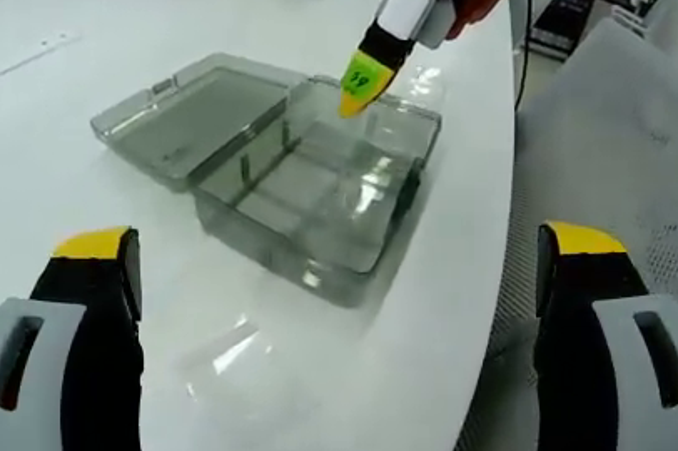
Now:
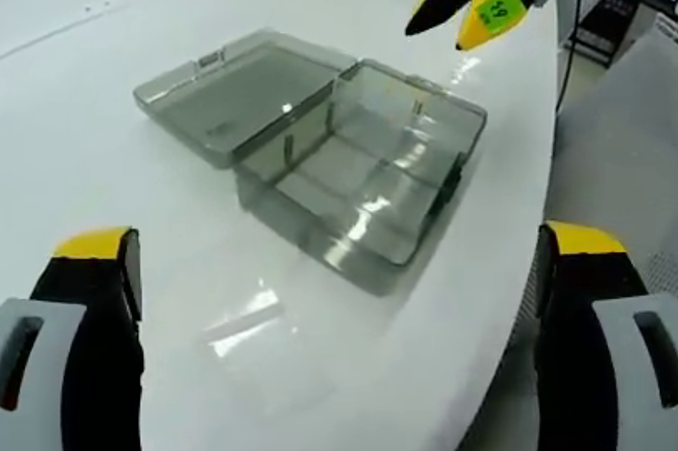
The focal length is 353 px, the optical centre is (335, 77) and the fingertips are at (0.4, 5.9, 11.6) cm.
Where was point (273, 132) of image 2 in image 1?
[227, 153]
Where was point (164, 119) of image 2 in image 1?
[122, 148]
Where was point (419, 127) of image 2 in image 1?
[376, 138]
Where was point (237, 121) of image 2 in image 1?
[193, 145]
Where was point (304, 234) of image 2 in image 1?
[267, 252]
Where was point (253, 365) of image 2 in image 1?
[232, 387]
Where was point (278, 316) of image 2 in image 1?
[250, 336]
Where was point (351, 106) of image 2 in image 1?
[306, 122]
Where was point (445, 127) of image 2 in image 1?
[400, 135]
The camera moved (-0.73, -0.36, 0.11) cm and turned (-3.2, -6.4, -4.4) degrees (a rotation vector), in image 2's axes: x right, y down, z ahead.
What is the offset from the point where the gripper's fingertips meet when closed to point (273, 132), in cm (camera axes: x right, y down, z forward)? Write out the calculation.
Match in image 1: (227, 153)
Lens distortion: small
With the camera's turn undone = (227, 153) rotated by (3.2, 6.4, 4.4) degrees = (265, 124)
Parallax in x = 265 − 273 = -8 px, too small to triangulate
Estimated depth ≈ 22.3 cm
Right of the camera ≈ -4.0 cm
Down from the camera ≈ 3.6 cm
Offset = (right, down, depth) − fingertips = (-4.0, 3.6, 22.3) − (0.4, 5.9, 11.6) = (-4.4, -2.3, 10.7) cm
Between the fingers? no
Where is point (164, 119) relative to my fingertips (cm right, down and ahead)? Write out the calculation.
Match in image 1: (122, 148)
Lens distortion: too large to triangulate
Estimated depth ≈ 22.7 cm
Right of the camera ≈ -12.1 cm
Down from the camera ≈ 3.0 cm
Offset = (right, down, depth) − fingertips = (-12.1, 3.0, 22.7) − (0.4, 5.9, 11.6) = (-12.5, -2.9, 11.1) cm
Between the fingers? no
